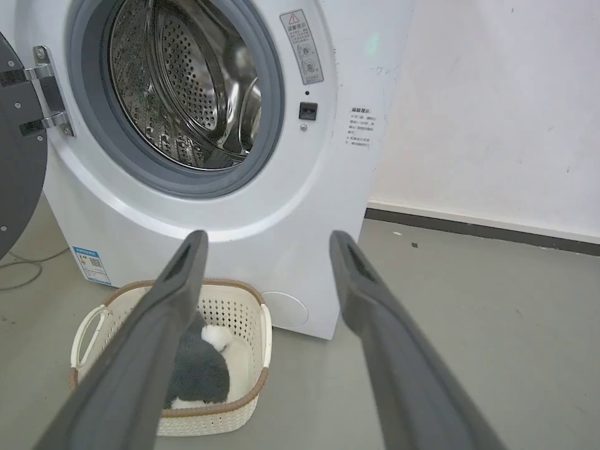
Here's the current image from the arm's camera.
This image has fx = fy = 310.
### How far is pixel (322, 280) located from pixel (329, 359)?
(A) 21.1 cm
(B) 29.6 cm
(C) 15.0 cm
(A) 21.1 cm

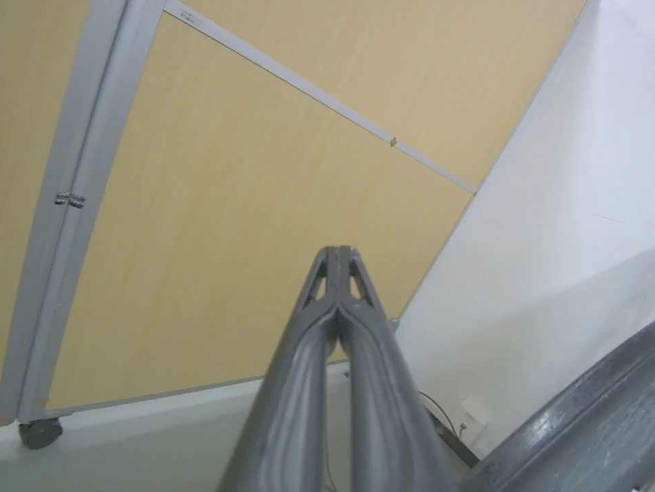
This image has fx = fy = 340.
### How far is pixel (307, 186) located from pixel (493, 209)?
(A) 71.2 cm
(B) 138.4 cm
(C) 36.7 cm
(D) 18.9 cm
(A) 71.2 cm

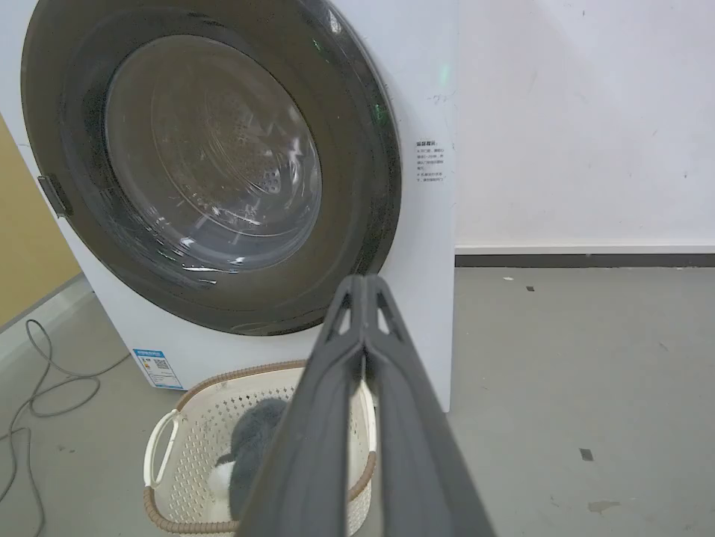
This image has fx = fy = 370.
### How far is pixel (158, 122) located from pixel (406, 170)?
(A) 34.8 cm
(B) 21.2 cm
(A) 34.8 cm

